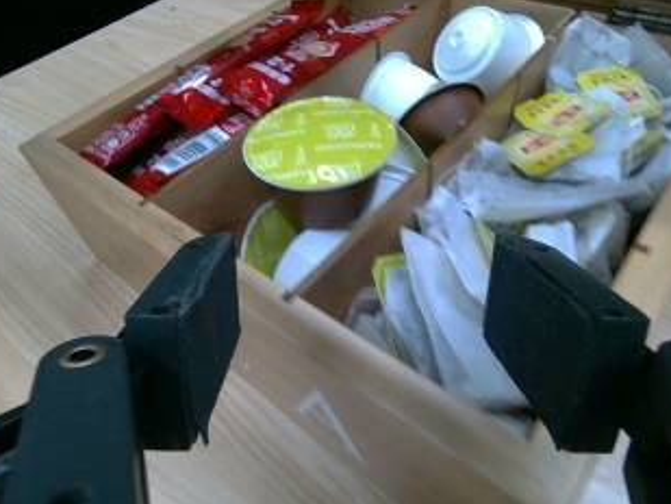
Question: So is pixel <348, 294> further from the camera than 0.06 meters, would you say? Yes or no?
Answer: yes

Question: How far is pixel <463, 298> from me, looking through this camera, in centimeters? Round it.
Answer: Maybe 13 centimeters.

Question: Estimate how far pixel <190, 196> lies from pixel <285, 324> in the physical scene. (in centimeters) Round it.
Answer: 8 centimeters

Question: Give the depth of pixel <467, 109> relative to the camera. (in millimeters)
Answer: Roughly 216 millimeters.

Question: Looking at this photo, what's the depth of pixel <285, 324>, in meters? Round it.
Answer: 0.13 meters from the camera.

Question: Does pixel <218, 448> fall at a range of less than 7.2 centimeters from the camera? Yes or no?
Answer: no

